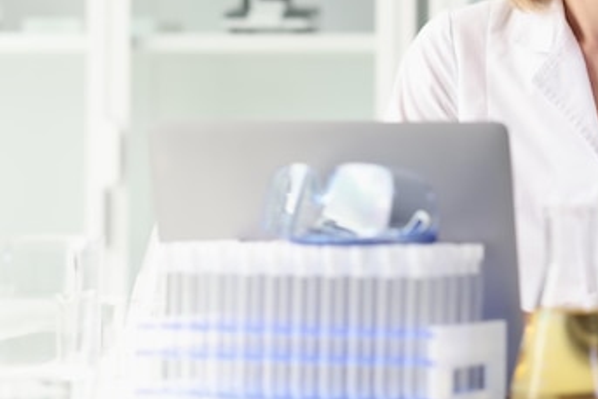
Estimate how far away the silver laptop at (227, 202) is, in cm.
201.2
